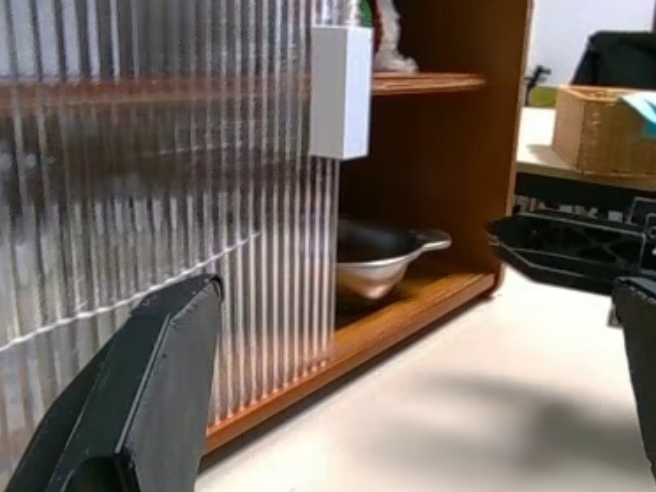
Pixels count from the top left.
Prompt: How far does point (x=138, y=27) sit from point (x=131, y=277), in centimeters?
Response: Approx. 9.2 centimeters

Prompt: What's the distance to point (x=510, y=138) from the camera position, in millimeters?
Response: Approx. 507 millimeters

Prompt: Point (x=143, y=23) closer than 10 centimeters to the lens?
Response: No

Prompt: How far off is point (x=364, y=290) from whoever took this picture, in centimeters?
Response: Approx. 43.3 centimeters

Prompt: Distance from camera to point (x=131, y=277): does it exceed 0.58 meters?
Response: No

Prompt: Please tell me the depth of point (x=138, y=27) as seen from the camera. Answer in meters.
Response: Approx. 0.254 meters

